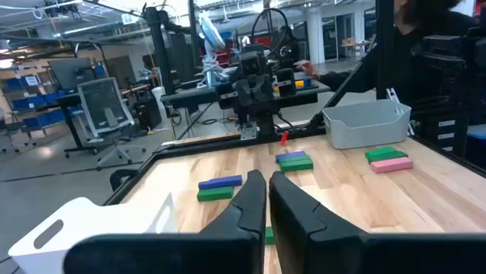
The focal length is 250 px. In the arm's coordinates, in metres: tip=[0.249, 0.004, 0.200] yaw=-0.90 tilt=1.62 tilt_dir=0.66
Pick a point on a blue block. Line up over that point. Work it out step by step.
Blue block: at (233, 181)
Going straight down, the gripper lands: below the picture
Gap right in the picture ~ -0.071 m
Gap up in the picture ~ 0.388 m
Picture right, in the arm's axes = (cos(yaw), sin(yaw)) = (cos(-0.90), sin(-0.90)) = (0.622, -0.783)
Picture up, in the arm's axes = (-sin(yaw), cos(yaw)) = (0.783, 0.622)
Move = gap right * picture right + gap up * picture up = -0.071 * (0.622, -0.783) + 0.388 * (0.783, 0.622) = (0.260, 0.297) m
Goal = tip + move = (0.249, 0.004) + (0.260, 0.297) = (0.509, 0.301) m
Distance to move = sqrt(0.260**2 + 0.297**2) = 0.395 m
Lined up to begin with (within 0.02 m)? 0.395 >= 0.02, so no
